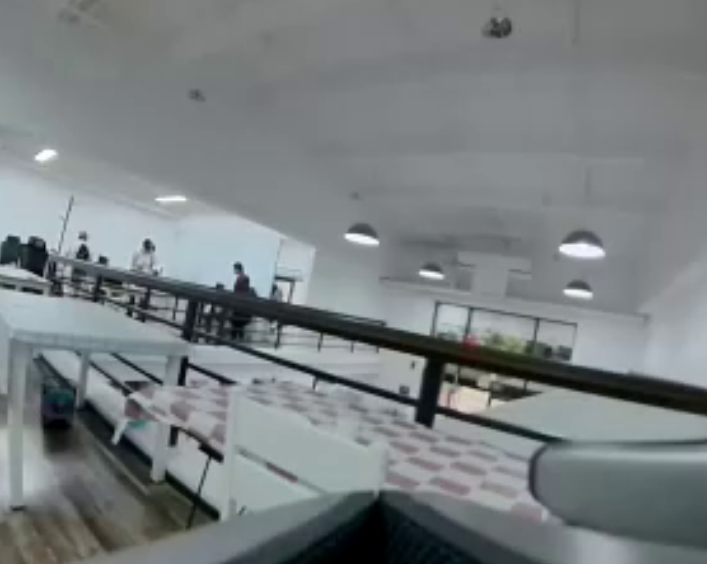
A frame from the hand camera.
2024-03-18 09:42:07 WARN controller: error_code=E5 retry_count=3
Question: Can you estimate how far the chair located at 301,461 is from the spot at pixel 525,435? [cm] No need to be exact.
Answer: approximately 77 centimetres

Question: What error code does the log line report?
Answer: The log line reports error code E5.

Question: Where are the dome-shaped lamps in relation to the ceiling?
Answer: The dome-shaped lamps hang below the ceiling.

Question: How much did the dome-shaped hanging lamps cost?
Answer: The photo can't show what the lamps cost, so I can't tell.

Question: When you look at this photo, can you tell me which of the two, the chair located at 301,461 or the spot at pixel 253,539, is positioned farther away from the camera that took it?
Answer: the chair located at 301,461

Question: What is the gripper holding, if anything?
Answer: Nothing that can be seen

